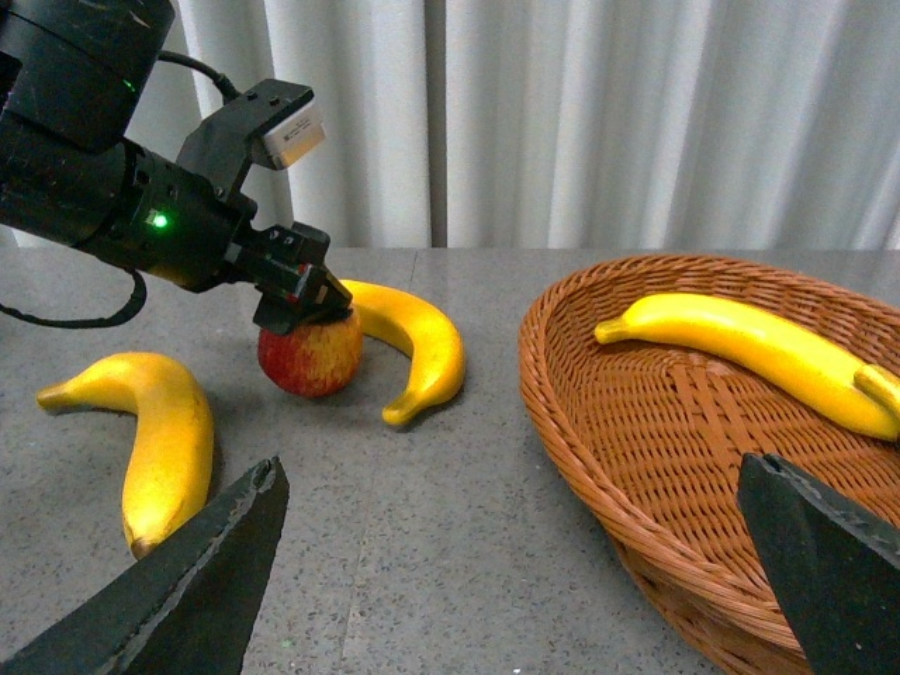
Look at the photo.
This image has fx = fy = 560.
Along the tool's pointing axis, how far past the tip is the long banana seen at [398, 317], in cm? 29.9 cm.
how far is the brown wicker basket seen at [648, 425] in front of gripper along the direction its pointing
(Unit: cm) 19.5 cm.
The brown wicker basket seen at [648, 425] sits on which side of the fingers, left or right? Right.
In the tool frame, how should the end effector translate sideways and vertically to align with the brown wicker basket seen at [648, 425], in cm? 11.2 cm to the right and 14.4 cm down.
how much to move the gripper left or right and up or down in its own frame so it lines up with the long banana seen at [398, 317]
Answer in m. 0.048 m to the left and 0.124 m down.
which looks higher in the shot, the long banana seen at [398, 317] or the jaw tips The long banana seen at [398, 317].
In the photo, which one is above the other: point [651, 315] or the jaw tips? Point [651, 315].
